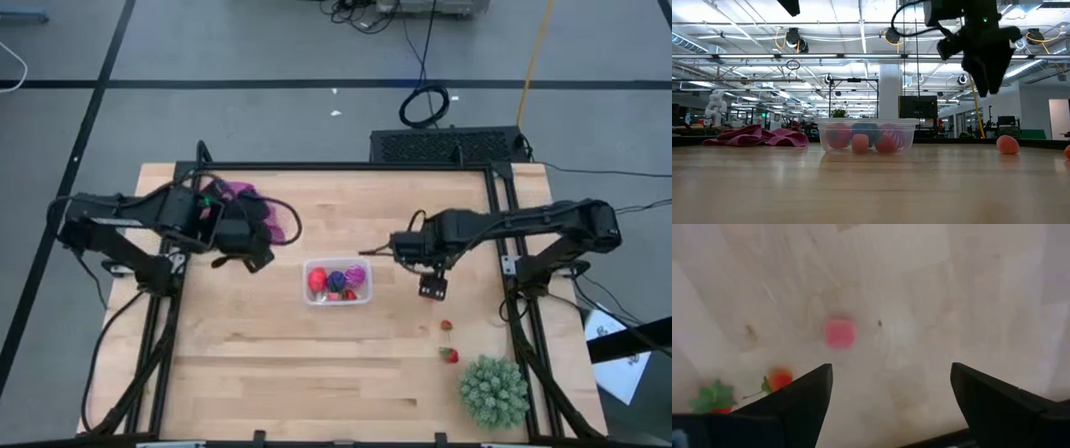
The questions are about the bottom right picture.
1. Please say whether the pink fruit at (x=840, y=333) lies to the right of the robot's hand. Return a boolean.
false
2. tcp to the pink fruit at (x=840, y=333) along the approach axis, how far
10.5 cm along the approach axis.
